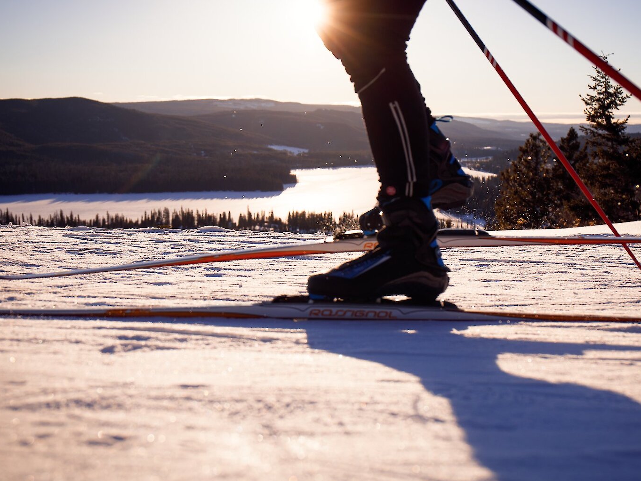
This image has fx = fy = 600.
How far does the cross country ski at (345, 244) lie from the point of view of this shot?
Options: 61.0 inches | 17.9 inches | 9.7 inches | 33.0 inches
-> 61.0 inches
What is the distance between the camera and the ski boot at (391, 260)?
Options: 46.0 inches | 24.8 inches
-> 46.0 inches
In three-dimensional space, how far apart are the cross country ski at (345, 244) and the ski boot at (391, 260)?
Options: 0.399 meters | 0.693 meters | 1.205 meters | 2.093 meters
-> 0.399 meters
